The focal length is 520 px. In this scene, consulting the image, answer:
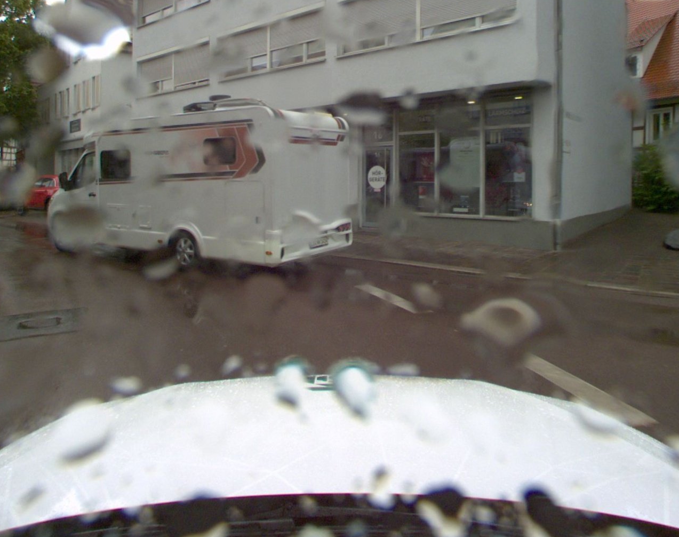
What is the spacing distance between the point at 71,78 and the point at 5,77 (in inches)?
142

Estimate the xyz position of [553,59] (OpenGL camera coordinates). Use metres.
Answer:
(4.44, 4.29, -10.41)

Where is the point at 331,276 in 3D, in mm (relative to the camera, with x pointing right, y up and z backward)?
(-152, -99, -8291)

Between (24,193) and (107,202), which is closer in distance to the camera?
(107,202)

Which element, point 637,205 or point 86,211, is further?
point 637,205

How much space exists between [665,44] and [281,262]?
71.1 ft

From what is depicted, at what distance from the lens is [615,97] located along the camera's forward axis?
1502 centimetres

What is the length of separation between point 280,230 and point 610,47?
487 inches

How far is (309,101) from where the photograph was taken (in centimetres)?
1338

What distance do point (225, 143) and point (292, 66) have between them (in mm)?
6803

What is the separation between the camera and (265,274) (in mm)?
7921

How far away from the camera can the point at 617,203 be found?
1573 centimetres

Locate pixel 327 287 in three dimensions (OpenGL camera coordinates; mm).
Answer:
(-210, -276, -8341)

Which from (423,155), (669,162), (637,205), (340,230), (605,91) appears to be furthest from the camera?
(637,205)

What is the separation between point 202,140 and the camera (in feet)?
26.4

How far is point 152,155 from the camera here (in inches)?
344

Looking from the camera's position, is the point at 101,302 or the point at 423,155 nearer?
the point at 101,302

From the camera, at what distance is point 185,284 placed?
29.6 feet

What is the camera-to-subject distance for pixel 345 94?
12.6 meters

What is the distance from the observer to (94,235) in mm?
10100

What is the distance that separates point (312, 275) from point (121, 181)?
13.3ft

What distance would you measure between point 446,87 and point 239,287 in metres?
6.41

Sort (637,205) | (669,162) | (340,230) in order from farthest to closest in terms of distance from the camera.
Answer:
(637,205)
(669,162)
(340,230)
